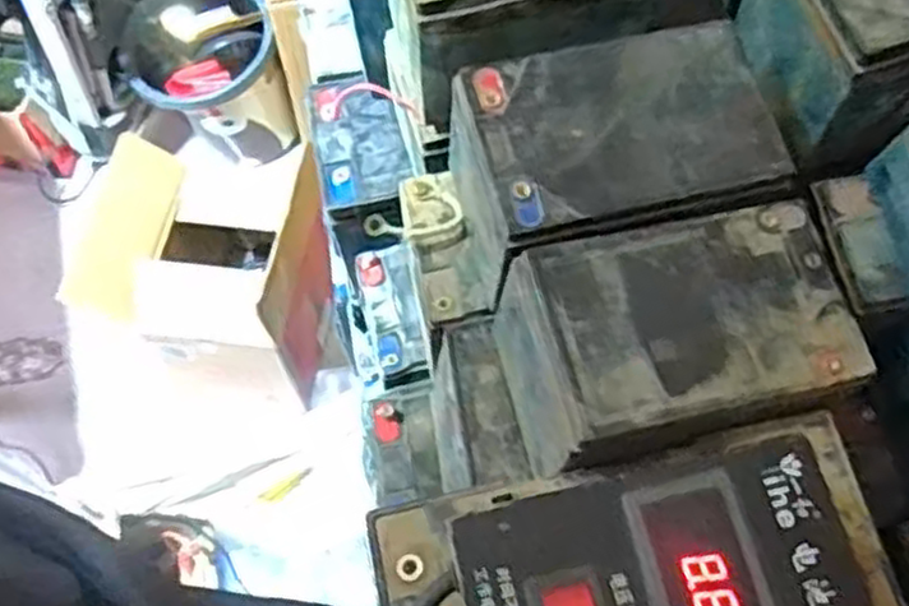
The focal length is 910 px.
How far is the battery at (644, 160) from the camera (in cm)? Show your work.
Edges: (458, 195), (752, 74)
Real size ~ 17.0 cm
Apparent size = sqrt((752 - 458)**2 + (195 - 74)**2) = 318 px
Distance from the camera = focal length * real size / apparent size = 910 * 17.0 / 318 = 48.6 cm
